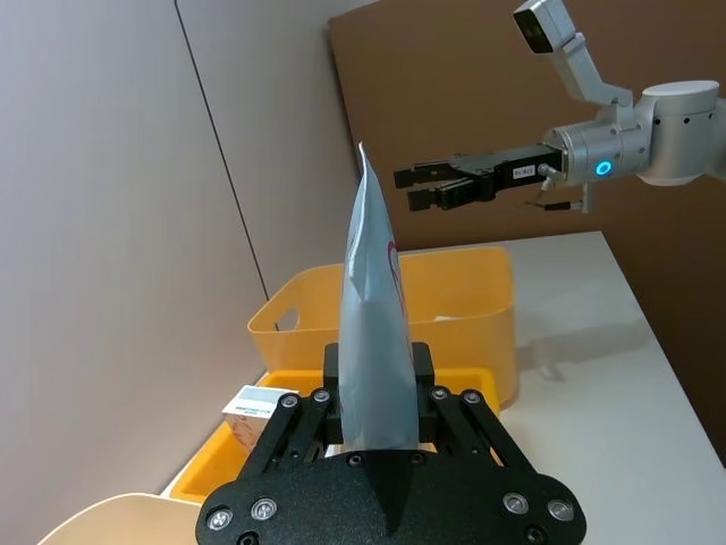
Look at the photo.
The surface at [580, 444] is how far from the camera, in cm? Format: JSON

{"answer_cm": 40.4}

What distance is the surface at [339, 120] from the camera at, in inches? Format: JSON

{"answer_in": 38.1}

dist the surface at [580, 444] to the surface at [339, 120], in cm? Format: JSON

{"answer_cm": 78.4}

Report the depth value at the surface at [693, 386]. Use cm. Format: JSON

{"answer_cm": 94.6}

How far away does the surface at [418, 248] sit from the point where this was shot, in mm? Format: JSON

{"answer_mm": 1055}

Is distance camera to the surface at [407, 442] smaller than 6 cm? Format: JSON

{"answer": false}

